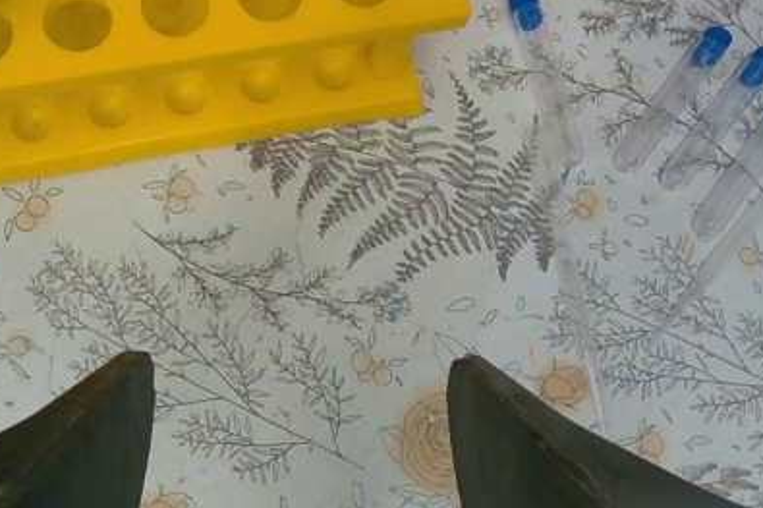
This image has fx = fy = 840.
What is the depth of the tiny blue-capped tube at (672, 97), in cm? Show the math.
Real size ≈ 8.2 cm
Edge pixels: (620, 168), (724, 29)
Size in the image = sqrt((724 - 620)^2 + (168 - 29)^2) = 174 px
Distance from the camera = focal length * real size / size in the image = 840 * 8.2 / 174 = 39.6 cm
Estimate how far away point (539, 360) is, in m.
0.357
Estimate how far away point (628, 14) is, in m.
0.391
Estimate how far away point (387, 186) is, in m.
0.365
